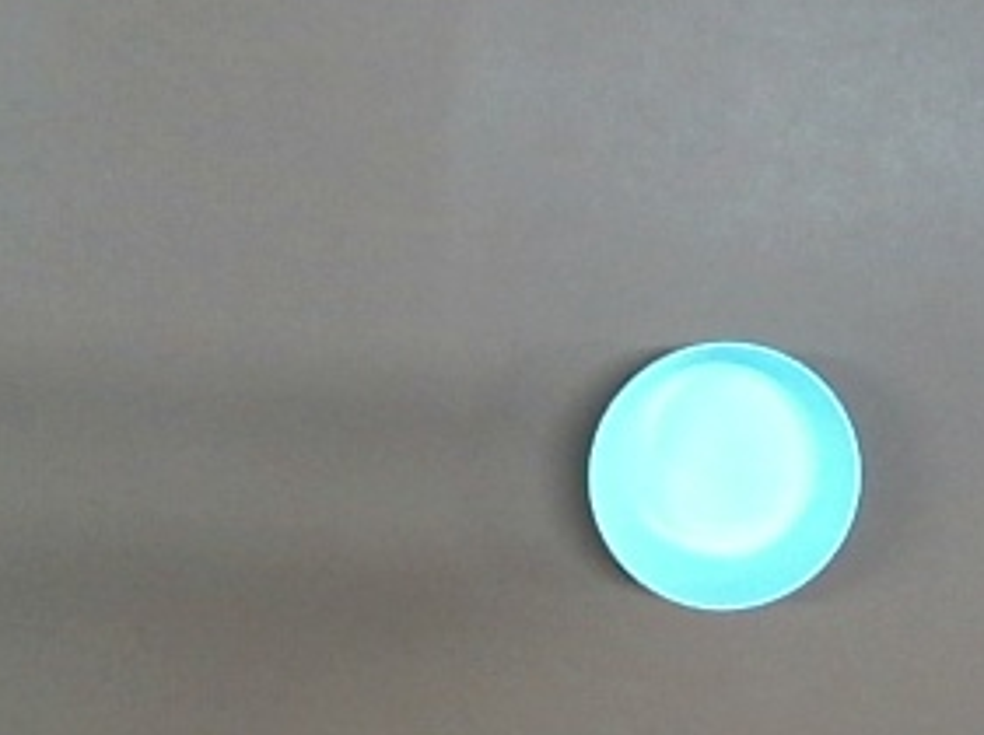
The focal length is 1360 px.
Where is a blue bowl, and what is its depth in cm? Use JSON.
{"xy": [726, 463], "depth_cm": 62.4}
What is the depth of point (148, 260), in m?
0.629
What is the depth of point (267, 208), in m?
0.626
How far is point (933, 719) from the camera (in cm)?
65.9
